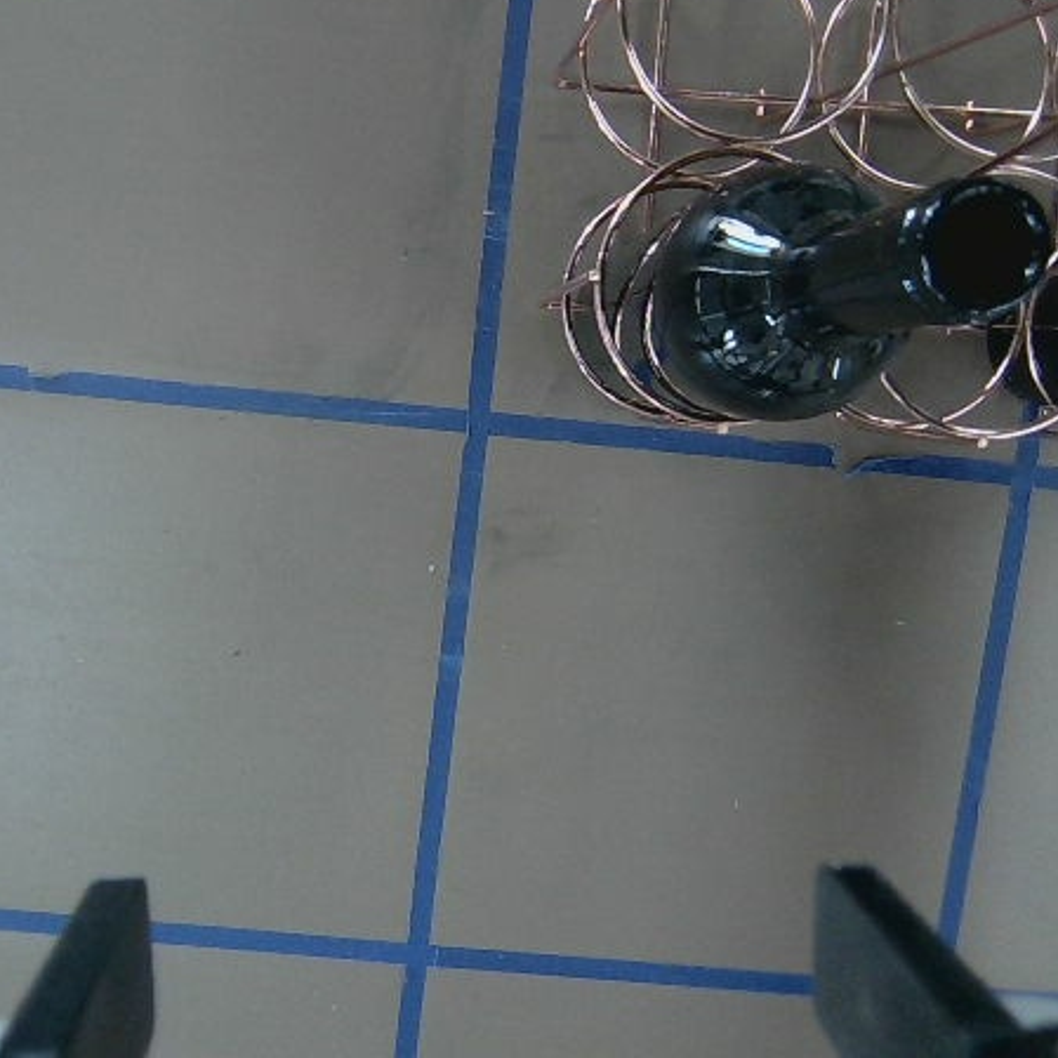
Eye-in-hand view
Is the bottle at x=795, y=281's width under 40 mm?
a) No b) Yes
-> a
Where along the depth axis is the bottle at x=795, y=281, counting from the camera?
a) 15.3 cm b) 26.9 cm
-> b
